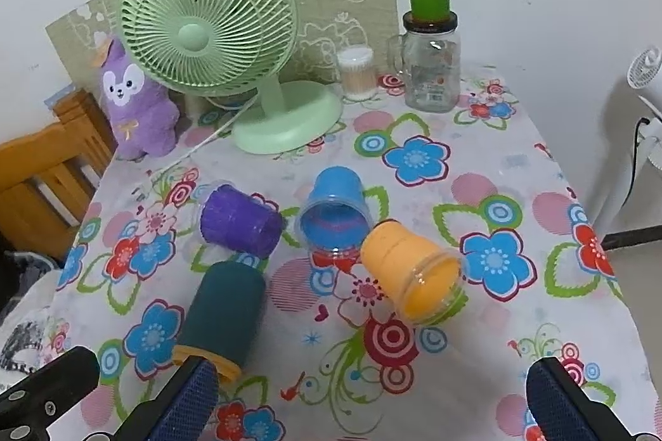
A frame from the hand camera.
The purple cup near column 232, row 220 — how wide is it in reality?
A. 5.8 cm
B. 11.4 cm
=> A. 5.8 cm
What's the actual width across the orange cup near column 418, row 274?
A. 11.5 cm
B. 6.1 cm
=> B. 6.1 cm
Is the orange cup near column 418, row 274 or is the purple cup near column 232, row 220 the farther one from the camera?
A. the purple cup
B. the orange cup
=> A. the purple cup
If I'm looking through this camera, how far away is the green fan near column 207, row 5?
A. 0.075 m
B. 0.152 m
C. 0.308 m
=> C. 0.308 m
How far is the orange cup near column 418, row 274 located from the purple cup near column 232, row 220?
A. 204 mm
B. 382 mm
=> A. 204 mm
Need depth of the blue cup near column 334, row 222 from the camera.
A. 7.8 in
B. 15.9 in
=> B. 15.9 in
